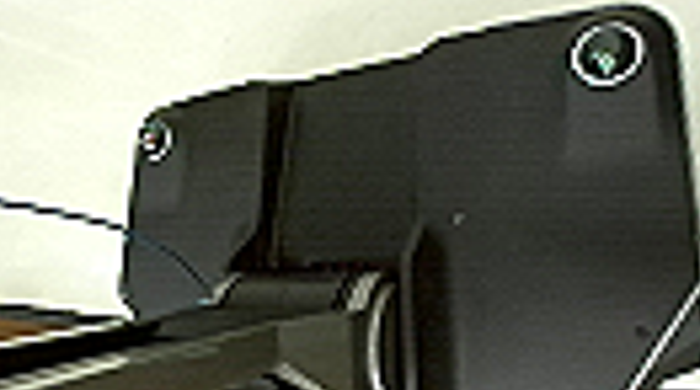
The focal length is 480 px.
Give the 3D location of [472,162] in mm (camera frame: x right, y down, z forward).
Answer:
(115, -30, 449)

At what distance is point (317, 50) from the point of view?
2.936ft

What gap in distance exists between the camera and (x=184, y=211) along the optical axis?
0.626 metres

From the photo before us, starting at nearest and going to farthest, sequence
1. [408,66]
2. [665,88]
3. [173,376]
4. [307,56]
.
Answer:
[173,376] < [665,88] < [408,66] < [307,56]

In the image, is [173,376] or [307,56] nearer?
[173,376]

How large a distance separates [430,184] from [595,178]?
0.144 metres

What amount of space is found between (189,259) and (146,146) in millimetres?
172

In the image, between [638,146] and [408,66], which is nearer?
[638,146]

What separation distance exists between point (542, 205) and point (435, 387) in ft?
0.611

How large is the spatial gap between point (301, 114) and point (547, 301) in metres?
0.371

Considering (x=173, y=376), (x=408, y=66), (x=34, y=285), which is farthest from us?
(x=34, y=285)

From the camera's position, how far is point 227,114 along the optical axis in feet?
2.050

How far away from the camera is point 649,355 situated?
0.362 metres

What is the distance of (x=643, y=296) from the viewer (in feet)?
1.223

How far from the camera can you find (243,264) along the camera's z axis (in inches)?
21.15

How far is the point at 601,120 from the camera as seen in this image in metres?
0.409

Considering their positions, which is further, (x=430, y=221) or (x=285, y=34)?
(x=285, y=34)

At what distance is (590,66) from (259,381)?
0.374 metres

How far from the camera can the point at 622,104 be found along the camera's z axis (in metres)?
0.403

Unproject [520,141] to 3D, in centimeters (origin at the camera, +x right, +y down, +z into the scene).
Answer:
(15.5, -4.8, 43.5)

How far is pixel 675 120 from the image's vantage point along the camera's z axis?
385 millimetres

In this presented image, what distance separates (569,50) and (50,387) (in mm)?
443

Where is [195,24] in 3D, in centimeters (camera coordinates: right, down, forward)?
(-32.4, -35.9, 104.1)
